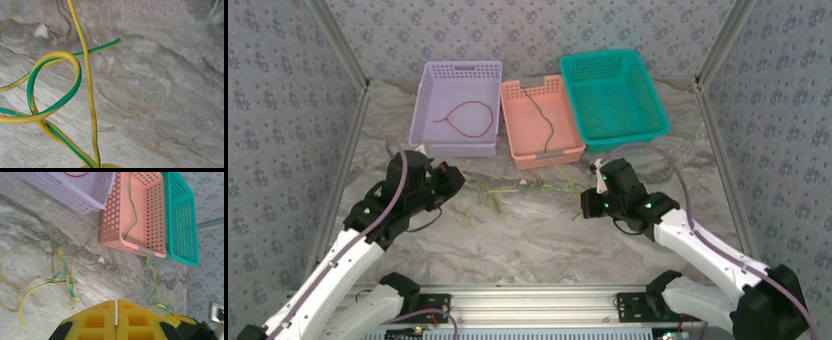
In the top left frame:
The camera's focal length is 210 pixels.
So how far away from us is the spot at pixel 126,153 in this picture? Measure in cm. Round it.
The camera is 19 cm from the spot at pixel 126,153.
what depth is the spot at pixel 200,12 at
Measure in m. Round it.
Its depth is about 0.20 m.
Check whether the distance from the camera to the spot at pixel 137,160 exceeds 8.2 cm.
Yes
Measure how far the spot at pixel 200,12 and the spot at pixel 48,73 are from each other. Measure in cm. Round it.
roughly 17 cm
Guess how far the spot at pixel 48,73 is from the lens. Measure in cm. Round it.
Approximately 24 cm.
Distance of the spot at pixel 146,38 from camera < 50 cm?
Yes
